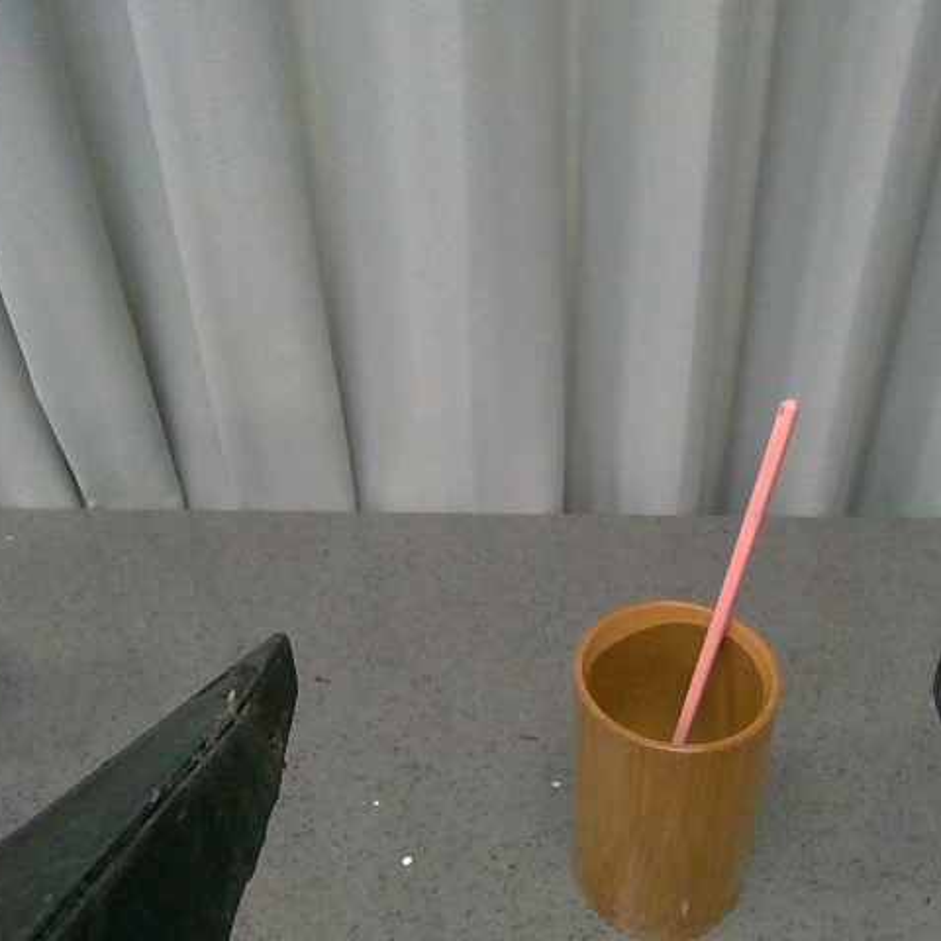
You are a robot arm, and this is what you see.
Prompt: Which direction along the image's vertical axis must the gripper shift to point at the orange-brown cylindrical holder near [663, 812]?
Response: down

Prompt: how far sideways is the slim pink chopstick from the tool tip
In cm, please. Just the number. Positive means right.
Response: 8.0

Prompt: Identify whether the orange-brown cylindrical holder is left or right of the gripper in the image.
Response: right

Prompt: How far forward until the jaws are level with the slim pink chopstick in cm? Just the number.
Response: 17.5

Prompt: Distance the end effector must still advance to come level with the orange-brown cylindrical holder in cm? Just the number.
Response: 11.5

